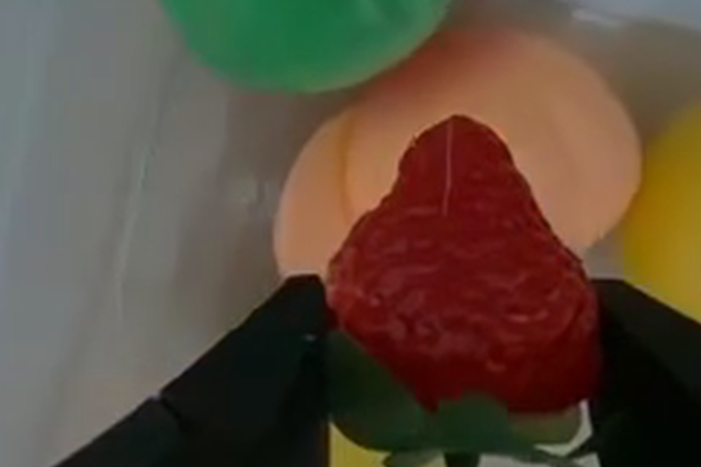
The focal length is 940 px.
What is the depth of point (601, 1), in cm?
18.0
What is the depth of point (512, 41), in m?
0.155
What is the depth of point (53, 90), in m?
0.171
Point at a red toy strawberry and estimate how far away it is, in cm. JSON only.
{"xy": [457, 283], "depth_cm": 8.9}
